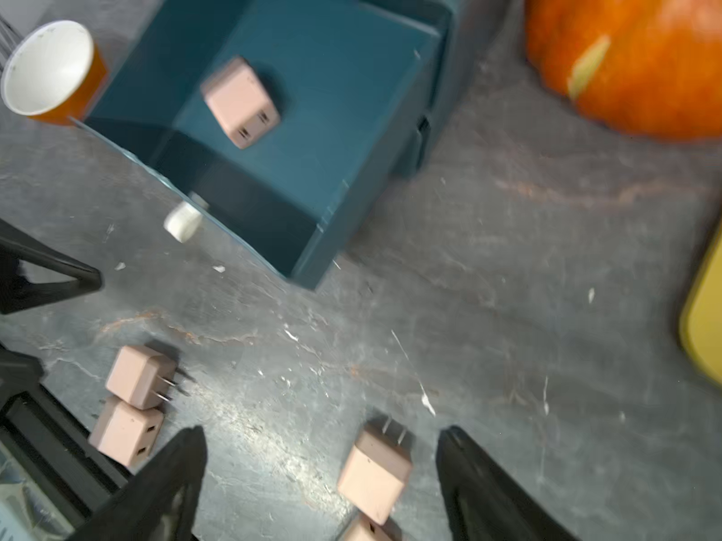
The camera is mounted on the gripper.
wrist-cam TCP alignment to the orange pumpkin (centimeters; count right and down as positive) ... (20.4, -10.9)
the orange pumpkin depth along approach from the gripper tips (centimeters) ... 15.7
